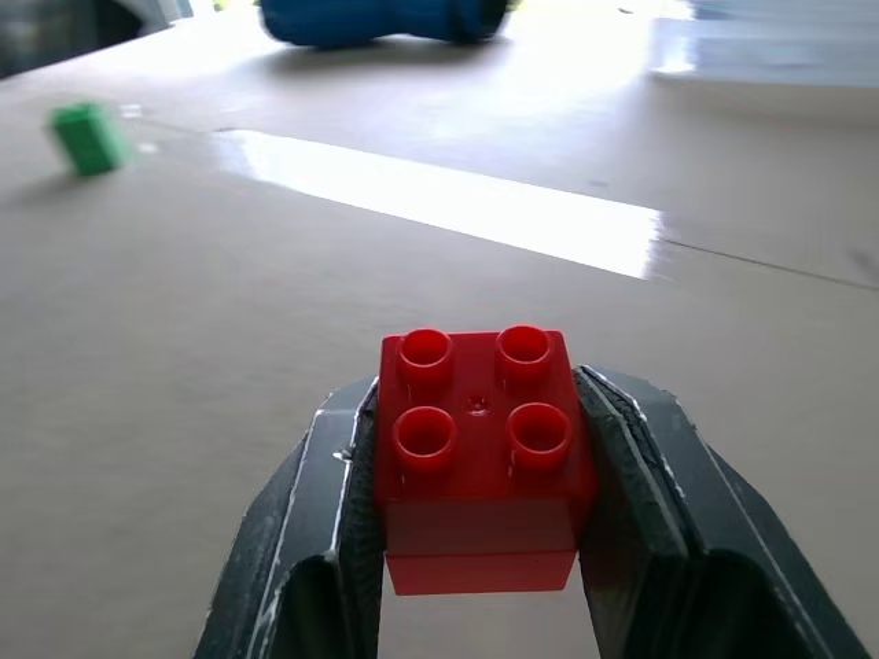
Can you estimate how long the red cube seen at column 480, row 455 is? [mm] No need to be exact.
42
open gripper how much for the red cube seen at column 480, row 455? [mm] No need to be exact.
29
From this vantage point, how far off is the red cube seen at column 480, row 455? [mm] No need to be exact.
75
